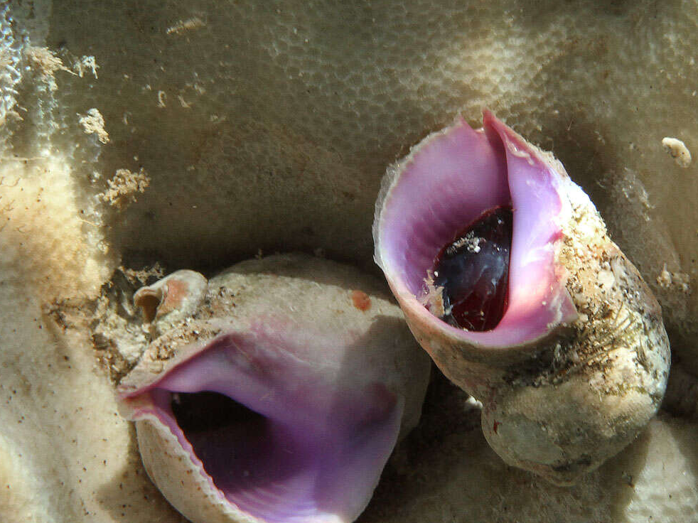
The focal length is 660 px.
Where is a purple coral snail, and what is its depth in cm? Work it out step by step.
Position in the image: (522, 298)
Edges: (425, 139), (617, 450)
Size in the image = √((617 − 425)² + (450 − 139)²) = 365 px
Actual size ≈ 2.9 cm
Distance = focal length × actual size ÷ size in the image = 660 × 2.9 ÷ 365 = 5.2 cm
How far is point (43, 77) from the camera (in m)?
0.06
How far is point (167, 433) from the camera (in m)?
0.05
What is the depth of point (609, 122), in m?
0.06
